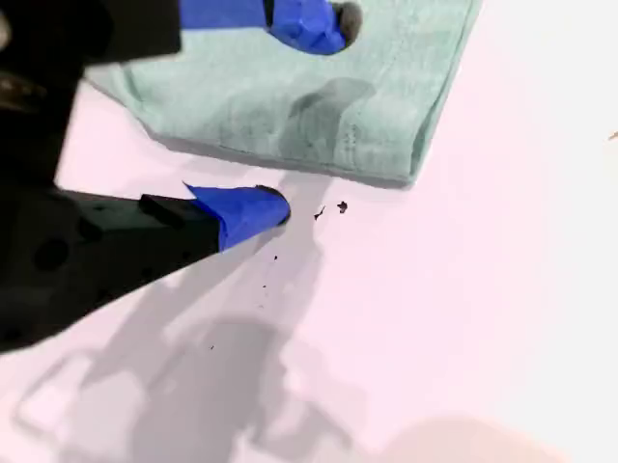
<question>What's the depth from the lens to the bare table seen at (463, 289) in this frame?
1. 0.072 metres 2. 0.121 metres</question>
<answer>2. 0.121 metres</answer>
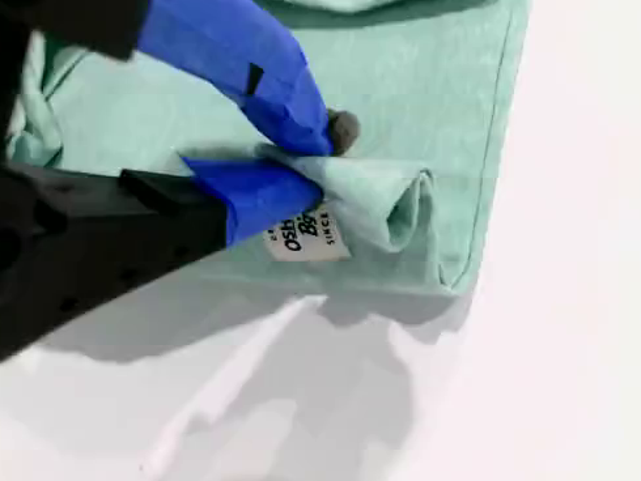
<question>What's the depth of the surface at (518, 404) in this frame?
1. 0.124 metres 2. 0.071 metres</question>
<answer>1. 0.124 metres</answer>
